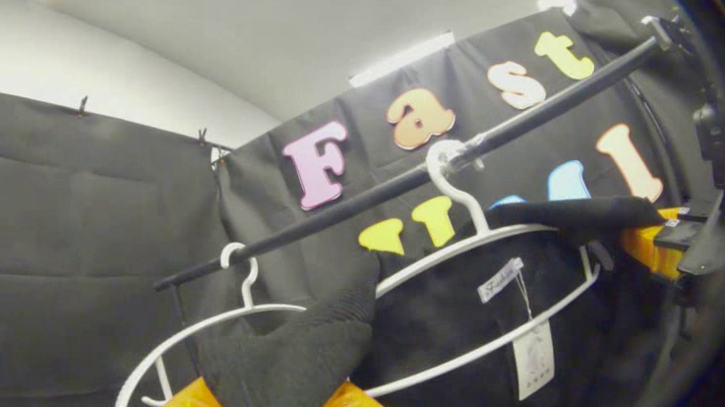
**Question:** Please compute the straight-line distance between point 137,175 and point 136,183. Measure in mm.
**Answer:** Roughly 42 mm.

**Question:** Find a dark rail and give the pixel.
**Answer:** 424,177

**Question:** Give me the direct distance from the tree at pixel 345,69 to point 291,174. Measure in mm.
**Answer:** No tree visible.

